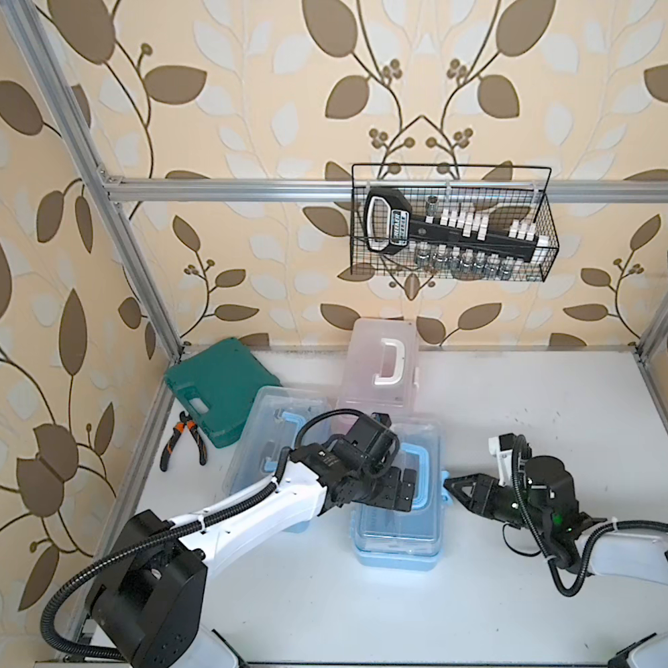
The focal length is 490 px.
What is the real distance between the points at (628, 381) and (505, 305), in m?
0.342
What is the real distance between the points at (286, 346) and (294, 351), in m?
0.043
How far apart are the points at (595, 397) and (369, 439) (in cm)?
69.5
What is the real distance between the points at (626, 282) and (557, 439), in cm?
39.1
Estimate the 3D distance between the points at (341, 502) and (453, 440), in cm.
52.3
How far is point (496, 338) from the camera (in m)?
1.241
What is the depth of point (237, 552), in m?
0.501
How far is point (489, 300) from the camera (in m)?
1.151
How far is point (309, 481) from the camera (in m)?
0.581
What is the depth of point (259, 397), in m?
0.977
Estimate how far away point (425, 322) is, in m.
1.208
